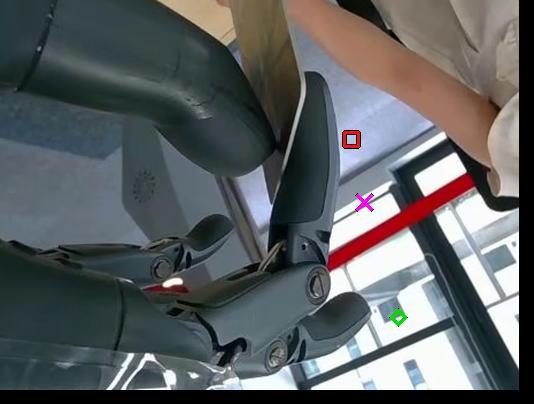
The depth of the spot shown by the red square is 10.1 ft.
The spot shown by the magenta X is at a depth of 12.6 ft.
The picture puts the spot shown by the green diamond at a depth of 12.0 ft.
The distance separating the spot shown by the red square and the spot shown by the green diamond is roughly 4.8 ft.
